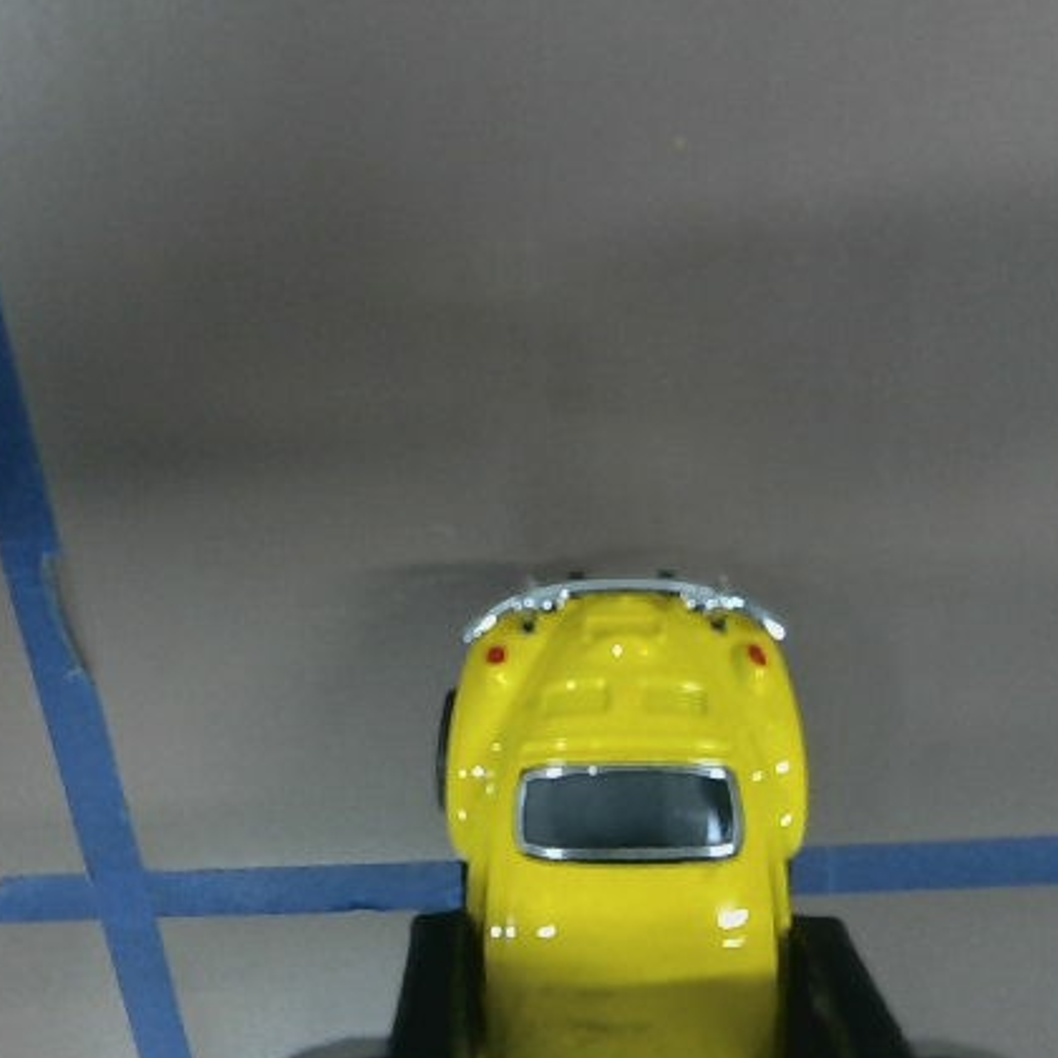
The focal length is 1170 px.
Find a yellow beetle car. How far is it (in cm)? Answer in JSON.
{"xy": [618, 759], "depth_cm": 13.9}
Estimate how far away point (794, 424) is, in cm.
16.8
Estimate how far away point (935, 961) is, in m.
0.20
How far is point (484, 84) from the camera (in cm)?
15.2
